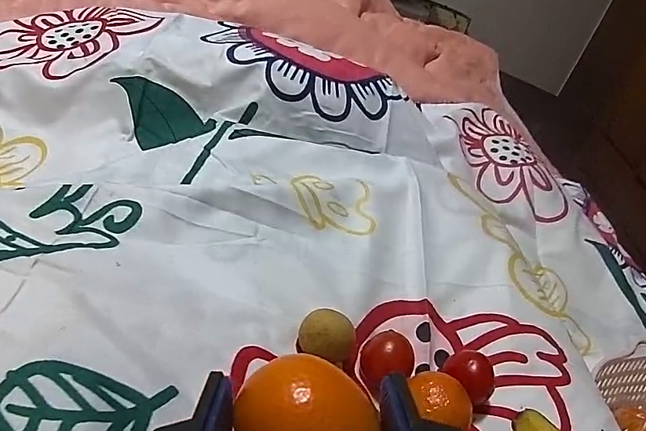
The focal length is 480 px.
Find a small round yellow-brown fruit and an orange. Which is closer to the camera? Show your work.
Small round yellow-brown fruit: at (327, 334), depth ≈ 21.9 cm
Orange: at (305, 425), depth ≈ 10.7 cm
Depths: 10.7 < 21.9
Answer: orange
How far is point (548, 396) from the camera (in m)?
0.238
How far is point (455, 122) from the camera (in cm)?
56.0
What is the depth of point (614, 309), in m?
0.459
